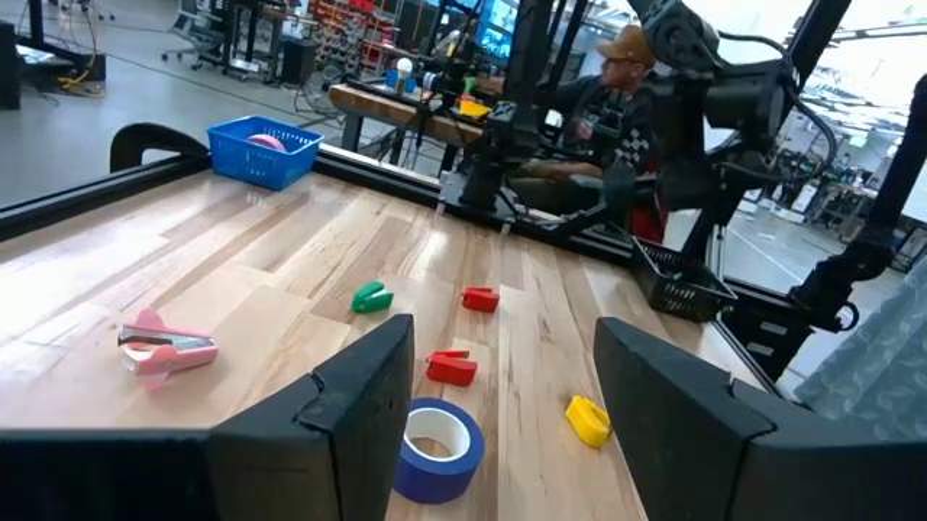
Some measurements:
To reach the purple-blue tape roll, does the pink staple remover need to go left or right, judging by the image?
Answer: right
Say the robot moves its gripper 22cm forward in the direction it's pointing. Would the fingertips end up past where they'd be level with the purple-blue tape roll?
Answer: yep
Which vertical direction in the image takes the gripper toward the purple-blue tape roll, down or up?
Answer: down
